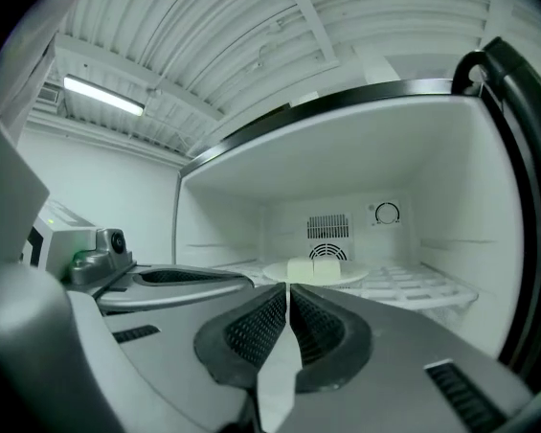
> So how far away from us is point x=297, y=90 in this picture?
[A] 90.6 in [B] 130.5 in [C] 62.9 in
[C] 62.9 in
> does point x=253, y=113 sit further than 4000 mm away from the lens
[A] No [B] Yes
[A] No
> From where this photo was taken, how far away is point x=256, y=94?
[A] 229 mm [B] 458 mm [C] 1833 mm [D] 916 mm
[C] 1833 mm
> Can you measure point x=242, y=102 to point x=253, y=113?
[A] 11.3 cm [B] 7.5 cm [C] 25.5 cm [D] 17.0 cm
[C] 25.5 cm
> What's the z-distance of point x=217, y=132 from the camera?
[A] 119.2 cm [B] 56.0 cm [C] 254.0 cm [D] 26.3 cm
[C] 254.0 cm
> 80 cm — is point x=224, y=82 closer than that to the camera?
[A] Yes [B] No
[B] No
